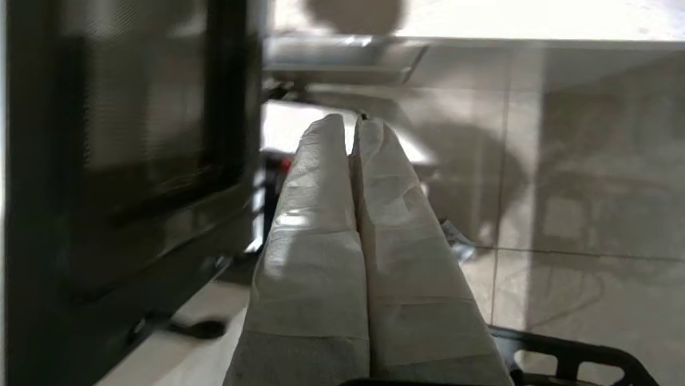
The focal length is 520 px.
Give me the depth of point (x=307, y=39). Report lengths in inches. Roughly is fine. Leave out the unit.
14
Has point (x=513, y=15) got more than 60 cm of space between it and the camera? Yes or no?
no
